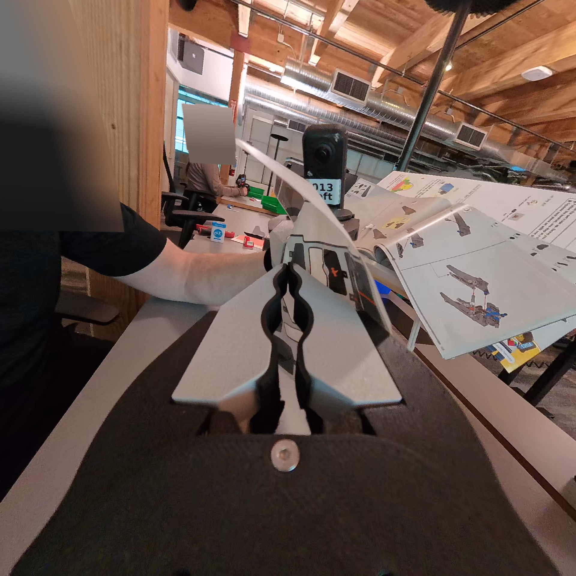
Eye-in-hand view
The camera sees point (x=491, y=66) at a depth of 3636 millimetres.
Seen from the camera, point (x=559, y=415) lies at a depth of 1728 millimetres.
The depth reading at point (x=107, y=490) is 48 millimetres.
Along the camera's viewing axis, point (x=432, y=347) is 597 millimetres out.
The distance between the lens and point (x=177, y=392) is 65 millimetres.
